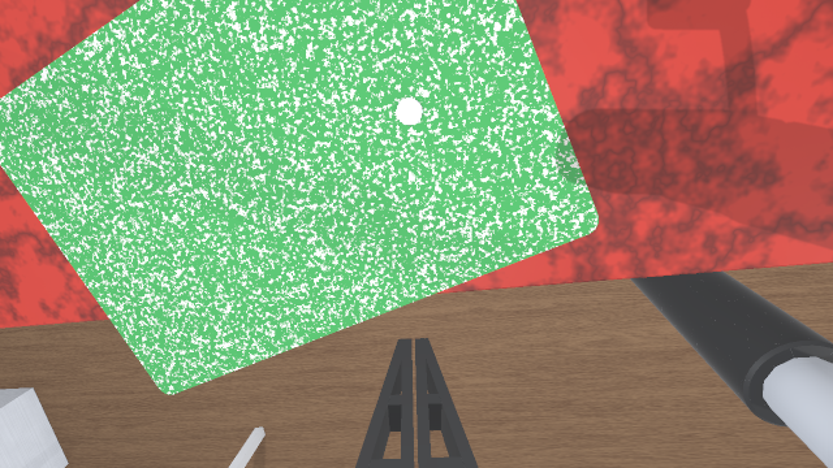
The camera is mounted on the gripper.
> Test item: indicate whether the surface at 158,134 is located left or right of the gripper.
Left
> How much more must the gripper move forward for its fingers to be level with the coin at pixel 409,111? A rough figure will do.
28 centimetres
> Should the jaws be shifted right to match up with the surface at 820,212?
Yes
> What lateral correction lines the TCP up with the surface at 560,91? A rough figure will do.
Right: 12 centimetres
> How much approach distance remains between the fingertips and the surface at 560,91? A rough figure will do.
27 centimetres
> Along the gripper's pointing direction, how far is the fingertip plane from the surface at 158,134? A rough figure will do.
31 centimetres
